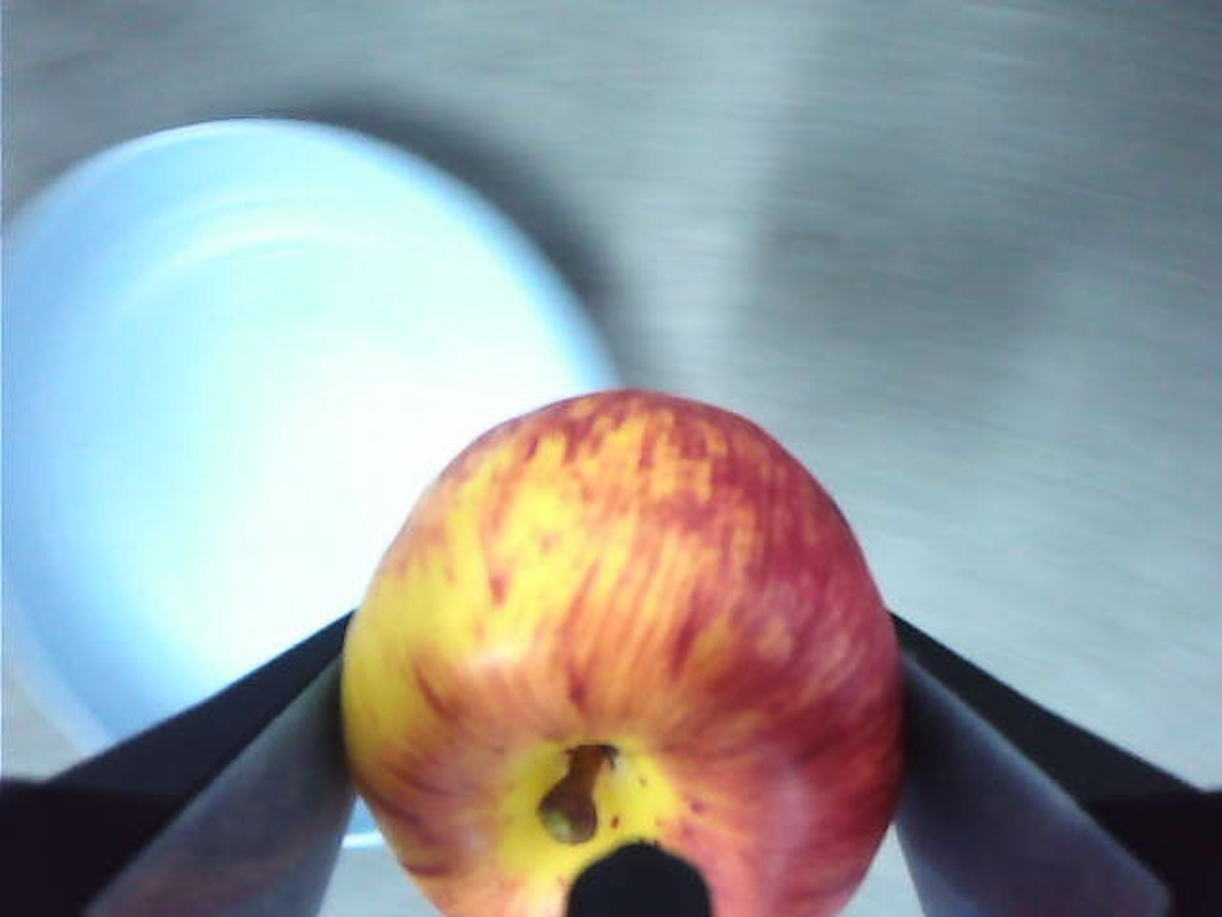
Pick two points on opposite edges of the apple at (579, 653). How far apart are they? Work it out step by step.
Actual size ≈ 6.4 cm
Endpoints: (344, 653), (898, 653)
Apparent size = 898 − 344 = 554 px
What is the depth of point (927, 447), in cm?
22.6
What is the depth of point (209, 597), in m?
0.271
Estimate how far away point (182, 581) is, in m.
0.273
